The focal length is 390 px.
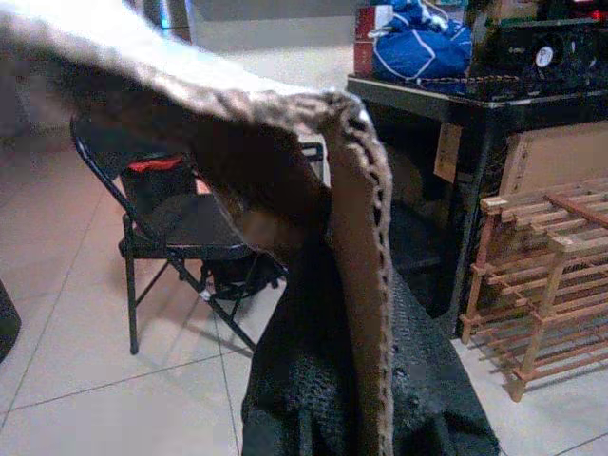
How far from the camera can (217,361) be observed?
42.27 inches

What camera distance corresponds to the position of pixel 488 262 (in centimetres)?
101.2

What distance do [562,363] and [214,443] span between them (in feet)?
3.035

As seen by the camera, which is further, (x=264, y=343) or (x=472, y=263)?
(x=472, y=263)

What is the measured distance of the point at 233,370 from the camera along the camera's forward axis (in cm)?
104.9

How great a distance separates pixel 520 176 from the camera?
971mm

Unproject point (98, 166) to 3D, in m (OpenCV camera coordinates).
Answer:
(-0.462, -0.135, 0.849)

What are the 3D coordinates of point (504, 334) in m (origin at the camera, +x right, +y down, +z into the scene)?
(0.578, 0.313, 1.110)

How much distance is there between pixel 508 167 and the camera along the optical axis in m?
0.952

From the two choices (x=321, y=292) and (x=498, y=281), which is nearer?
(x=321, y=292)

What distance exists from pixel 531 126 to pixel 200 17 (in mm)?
1020

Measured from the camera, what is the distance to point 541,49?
39.55 inches

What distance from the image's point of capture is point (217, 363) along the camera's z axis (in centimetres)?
107.0

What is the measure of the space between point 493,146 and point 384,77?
0.493 metres

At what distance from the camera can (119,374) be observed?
1.041m

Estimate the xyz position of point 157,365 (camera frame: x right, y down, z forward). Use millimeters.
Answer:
(-417, 386, 1068)

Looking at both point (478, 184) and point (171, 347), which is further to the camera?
point (171, 347)

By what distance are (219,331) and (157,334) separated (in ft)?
0.628

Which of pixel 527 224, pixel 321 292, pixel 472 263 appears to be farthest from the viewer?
pixel 472 263

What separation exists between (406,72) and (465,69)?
8.78 inches

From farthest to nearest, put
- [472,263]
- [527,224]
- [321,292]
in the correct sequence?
[472,263]
[527,224]
[321,292]

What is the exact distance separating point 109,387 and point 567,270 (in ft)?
4.052

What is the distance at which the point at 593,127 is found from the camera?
987 millimetres
